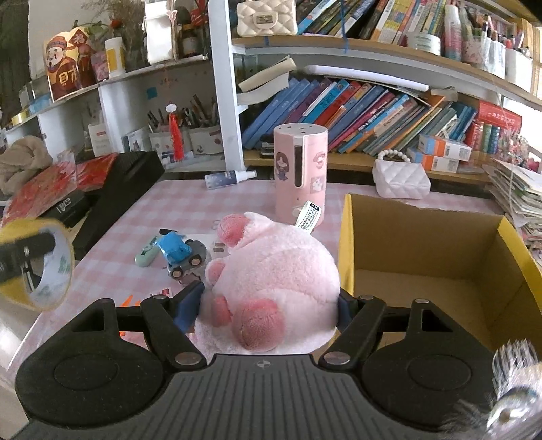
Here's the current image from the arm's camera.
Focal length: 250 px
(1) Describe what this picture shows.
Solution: A black gripper is around a pink plush toy above a cluttered desk, with an open yellow box to the right and shelves of books behind.
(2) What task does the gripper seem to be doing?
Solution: Picking up a pink plush toy
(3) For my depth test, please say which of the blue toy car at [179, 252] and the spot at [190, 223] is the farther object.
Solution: The spot at [190, 223] is deeper.
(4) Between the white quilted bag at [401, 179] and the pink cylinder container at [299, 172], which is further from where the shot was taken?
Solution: Probably the white quilted bag.
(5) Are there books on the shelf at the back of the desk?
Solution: Yes, a long row of books leans along the shelf.
